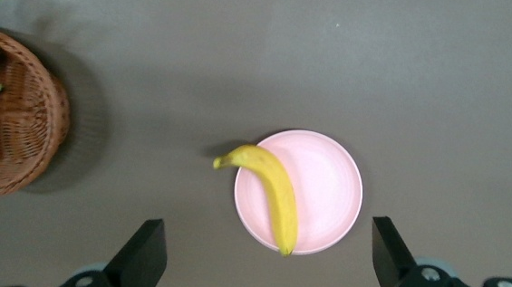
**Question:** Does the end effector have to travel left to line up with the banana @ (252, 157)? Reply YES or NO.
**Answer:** YES

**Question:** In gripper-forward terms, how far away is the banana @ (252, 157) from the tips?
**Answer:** 0.343 m

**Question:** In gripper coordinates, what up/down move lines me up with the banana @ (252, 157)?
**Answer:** 0.070 m down

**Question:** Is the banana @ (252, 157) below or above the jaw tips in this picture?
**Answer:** above

